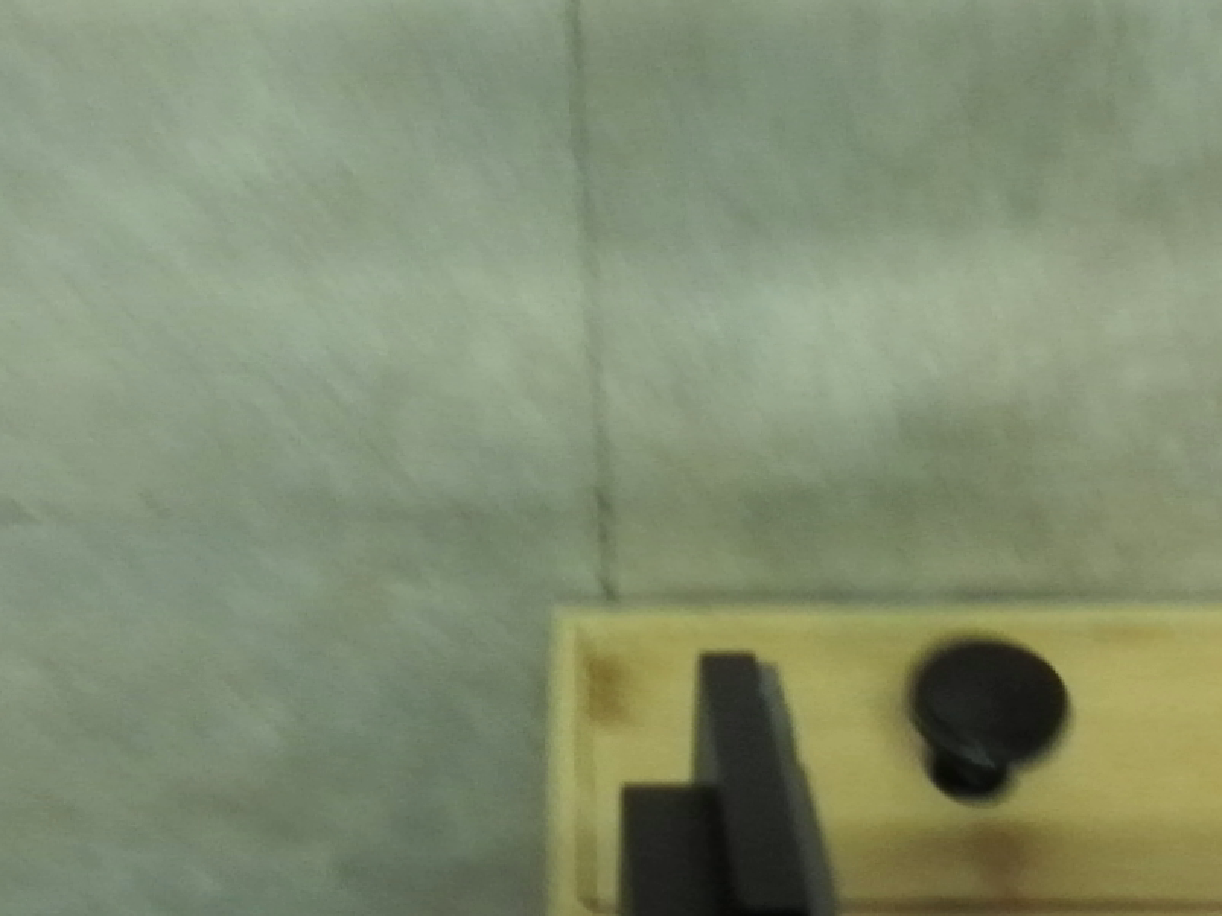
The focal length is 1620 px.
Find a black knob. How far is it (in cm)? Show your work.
Location: (986, 700)
Opposite edges: (928, 760), (1037, 655)
Apparent span = sqrt((1037 - 928)^2 + (760 - 655)^2) = 151 px
True span: about 3.1 cm
Distance = focal length * true span / apparent span = 1620 * 3.1 / 151 = 33.3 cm
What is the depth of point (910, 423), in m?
0.321
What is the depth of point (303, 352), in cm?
30.8
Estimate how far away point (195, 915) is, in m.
0.468
